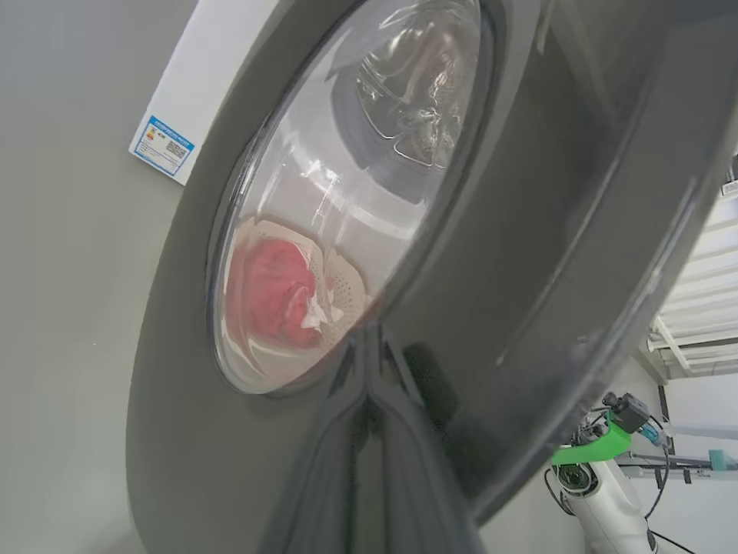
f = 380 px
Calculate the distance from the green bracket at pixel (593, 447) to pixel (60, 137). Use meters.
About 0.864 m.

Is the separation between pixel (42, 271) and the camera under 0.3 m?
No.

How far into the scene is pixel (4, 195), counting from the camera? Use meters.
About 0.461 m.

